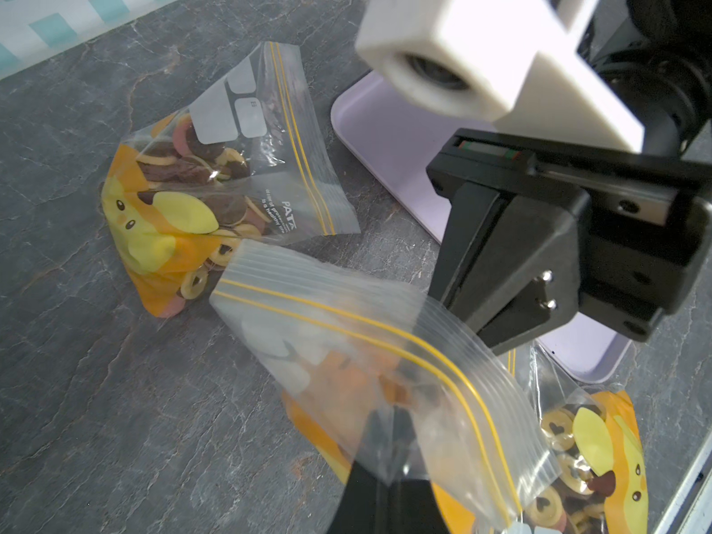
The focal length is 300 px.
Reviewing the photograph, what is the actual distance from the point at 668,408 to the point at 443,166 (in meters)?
0.356

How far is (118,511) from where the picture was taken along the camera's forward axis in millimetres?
249

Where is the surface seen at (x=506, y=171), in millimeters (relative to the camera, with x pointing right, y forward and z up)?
(59, 111, 35)

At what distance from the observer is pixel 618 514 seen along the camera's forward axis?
20.9cm

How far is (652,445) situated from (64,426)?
0.510 meters

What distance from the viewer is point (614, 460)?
0.690 ft

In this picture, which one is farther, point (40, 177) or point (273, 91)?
point (40, 177)

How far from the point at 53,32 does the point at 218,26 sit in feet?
0.551

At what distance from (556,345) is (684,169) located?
0.250 meters

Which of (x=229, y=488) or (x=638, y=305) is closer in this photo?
(x=638, y=305)

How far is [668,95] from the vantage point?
0.346ft

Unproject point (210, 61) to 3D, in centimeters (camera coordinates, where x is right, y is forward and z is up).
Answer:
(-15.5, 33.9, 20.9)

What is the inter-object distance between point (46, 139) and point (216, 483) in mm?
330

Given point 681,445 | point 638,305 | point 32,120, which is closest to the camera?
point 638,305

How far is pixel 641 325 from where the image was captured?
0.339 ft

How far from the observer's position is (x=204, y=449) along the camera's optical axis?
0.259 m

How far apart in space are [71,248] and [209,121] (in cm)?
16.9

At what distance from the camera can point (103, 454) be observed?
25.6cm

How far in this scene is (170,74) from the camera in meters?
0.333

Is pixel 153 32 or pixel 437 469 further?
pixel 153 32

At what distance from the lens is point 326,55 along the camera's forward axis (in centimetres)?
34.8

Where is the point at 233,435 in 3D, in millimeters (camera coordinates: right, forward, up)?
(-98, 261, -128)

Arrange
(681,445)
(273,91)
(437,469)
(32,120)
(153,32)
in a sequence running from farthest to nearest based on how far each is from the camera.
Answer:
(153,32) → (32,120) → (681,445) → (273,91) → (437,469)
